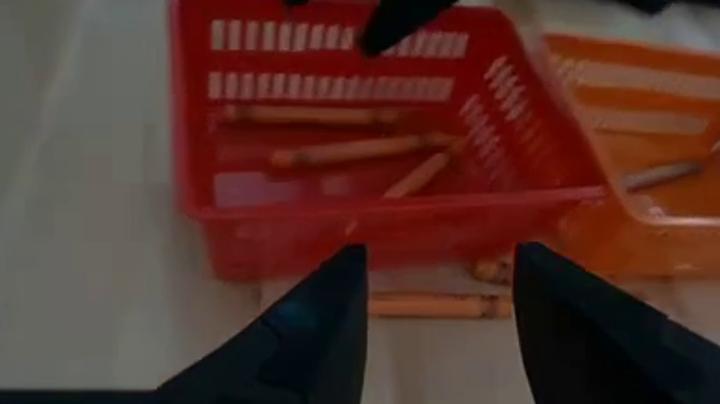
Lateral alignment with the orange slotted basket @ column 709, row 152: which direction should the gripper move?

right

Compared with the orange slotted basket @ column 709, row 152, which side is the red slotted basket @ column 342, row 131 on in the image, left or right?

left

